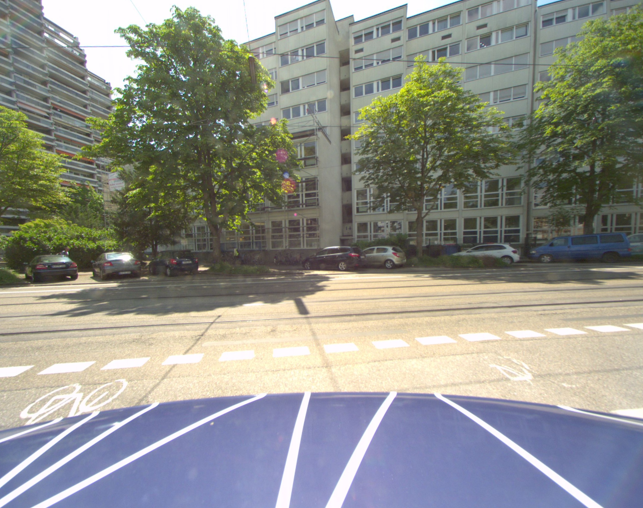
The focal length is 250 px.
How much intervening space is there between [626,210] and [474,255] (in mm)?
24340

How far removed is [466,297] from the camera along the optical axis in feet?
24.1

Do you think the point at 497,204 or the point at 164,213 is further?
the point at 497,204

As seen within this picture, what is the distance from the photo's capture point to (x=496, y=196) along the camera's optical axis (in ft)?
100

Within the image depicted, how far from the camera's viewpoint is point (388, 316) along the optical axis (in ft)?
18.3

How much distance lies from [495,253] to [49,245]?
103 ft

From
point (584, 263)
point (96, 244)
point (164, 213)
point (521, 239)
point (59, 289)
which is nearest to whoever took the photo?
point (59, 289)

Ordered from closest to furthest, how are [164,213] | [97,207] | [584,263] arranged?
[164,213] → [584,263] → [97,207]

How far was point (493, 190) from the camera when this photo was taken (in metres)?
30.7

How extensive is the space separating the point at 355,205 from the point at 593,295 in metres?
23.1

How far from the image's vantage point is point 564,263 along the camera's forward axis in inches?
752

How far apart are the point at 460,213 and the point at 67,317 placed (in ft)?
101

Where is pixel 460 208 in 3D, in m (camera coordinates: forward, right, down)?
(27.72, 14.50, -4.69)

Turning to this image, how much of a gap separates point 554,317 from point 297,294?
6.21 m

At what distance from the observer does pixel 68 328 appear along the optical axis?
4.92 metres

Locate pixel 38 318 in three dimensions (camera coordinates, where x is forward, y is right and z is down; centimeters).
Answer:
(579, -700, 158)

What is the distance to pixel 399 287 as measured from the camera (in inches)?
366

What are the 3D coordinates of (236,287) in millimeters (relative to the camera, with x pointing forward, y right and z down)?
(10027, -3481, 1379)

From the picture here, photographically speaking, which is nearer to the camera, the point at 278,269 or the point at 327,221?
the point at 278,269

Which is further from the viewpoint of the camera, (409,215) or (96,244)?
(409,215)

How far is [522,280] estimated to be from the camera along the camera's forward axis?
34.5 ft

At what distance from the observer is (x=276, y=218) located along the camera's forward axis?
24.5 meters

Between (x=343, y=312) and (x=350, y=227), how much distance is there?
82.0ft
